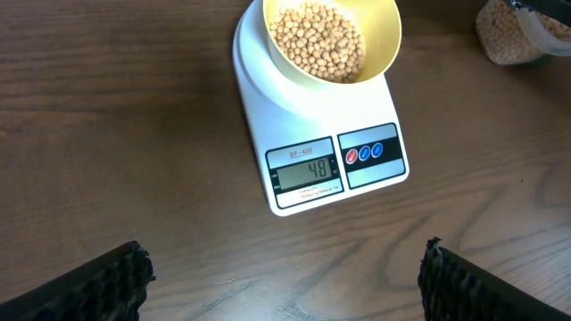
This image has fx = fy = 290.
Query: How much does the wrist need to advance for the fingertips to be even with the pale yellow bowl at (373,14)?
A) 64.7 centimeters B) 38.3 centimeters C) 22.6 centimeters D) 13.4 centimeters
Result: C
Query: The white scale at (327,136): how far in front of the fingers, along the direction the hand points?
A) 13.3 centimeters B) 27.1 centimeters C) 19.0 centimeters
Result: C
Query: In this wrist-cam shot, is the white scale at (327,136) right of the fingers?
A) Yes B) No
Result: A
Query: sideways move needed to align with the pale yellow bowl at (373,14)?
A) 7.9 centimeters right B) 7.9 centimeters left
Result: A
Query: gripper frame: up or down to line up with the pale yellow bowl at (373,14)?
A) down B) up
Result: B
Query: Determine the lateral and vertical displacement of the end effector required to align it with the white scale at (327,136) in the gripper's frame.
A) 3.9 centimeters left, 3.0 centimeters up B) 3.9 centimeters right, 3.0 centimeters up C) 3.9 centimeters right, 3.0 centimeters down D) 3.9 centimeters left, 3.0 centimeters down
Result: C
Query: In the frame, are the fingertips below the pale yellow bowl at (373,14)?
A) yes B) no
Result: A
